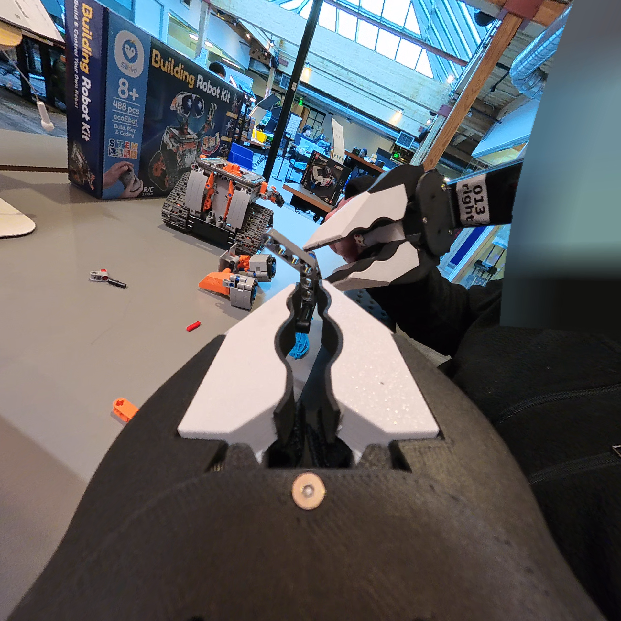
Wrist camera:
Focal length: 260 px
How far apart, point to point, are the holed grey bent beam near (304, 268) and the black axle near (304, 317), in centimetres? -> 2.5 cm
In three-dimensional space, how far apart are the spot at pixel (289, 179) and the spot at pixel (453, 376), in centimetres? -> 526.9 cm
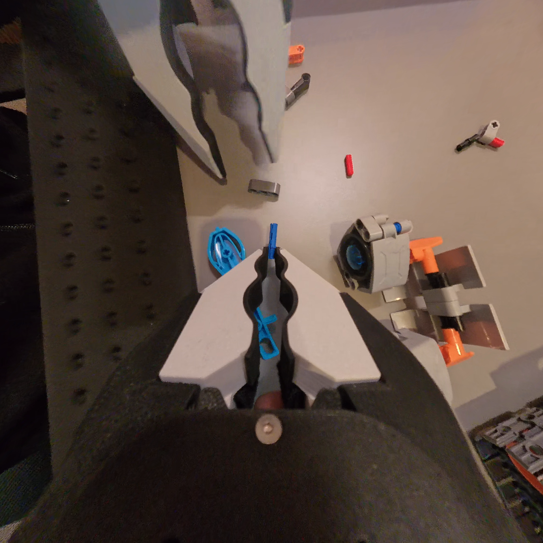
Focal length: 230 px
How far apart, point to point, are the thin blue pin near (272, 239) and the spot at pixel (17, 323), in centimetres? -> 18.8 cm
In three-dimensional space, how far apart are the spot at pixel (466, 437) and the spot at pixel (88, 9), in centimetres? -> 41.1 cm
